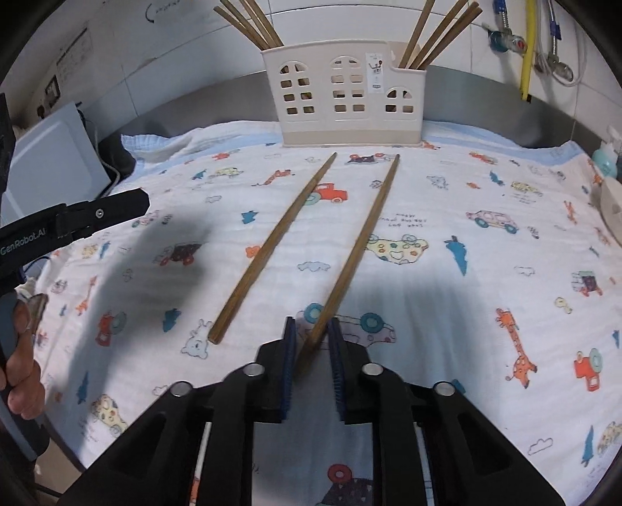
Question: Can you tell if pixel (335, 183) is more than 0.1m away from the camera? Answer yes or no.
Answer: Yes

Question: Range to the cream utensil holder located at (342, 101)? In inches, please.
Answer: 9.3in or so.

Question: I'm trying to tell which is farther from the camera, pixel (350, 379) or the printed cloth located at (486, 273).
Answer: The more distant is the printed cloth located at (486, 273).

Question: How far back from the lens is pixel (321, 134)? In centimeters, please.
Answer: Close to 27.6cm.

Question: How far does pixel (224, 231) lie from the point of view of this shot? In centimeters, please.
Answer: Approximately 19.6cm.

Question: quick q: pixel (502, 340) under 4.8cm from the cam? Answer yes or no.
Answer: No

